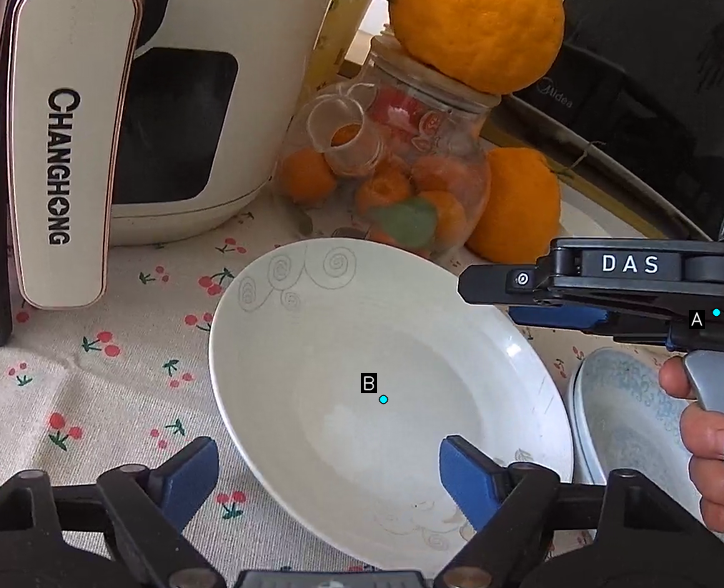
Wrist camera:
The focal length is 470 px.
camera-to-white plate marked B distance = 8.3 in
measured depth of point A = 5.2 in
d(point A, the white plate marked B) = 5.9 in
